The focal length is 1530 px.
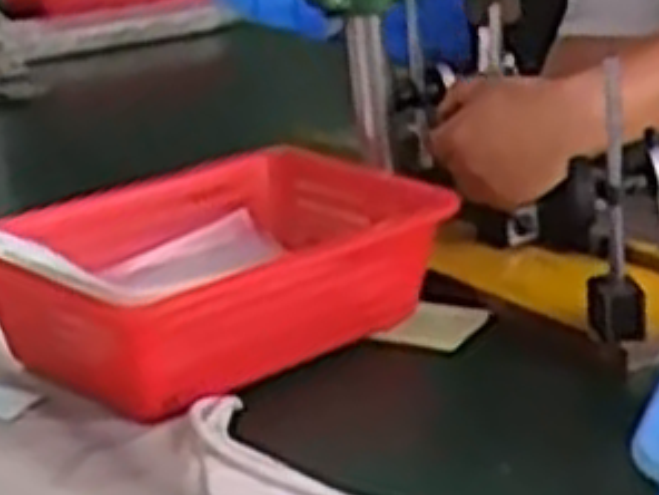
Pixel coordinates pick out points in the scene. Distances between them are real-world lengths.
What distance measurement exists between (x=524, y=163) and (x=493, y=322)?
130 mm

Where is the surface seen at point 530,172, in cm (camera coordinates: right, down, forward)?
(15.4, -5.7, 115.8)

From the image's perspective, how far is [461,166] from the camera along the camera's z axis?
45.45 inches

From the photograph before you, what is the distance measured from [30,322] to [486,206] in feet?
1.193

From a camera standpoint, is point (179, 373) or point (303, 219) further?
point (303, 219)

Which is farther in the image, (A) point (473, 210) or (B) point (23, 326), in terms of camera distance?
(A) point (473, 210)

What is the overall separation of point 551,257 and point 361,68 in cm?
20.9

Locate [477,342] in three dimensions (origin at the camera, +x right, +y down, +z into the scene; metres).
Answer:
(0.105, 0.067, 1.088)

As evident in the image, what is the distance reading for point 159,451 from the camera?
0.934 meters

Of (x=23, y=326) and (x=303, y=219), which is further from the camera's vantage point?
(x=303, y=219)

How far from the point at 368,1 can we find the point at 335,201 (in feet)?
0.525

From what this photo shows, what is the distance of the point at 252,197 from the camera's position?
1.184 m

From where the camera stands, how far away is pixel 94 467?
918 mm

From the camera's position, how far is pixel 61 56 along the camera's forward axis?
1996 mm

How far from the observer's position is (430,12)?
1.224 metres

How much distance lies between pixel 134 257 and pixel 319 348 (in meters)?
0.184

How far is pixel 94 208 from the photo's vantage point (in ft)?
3.720

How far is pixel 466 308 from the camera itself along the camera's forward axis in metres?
1.122

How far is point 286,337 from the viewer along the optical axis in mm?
1025

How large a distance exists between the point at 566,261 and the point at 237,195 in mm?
257

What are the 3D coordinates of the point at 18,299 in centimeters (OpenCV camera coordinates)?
(-18.9, 3.1, 96.2)
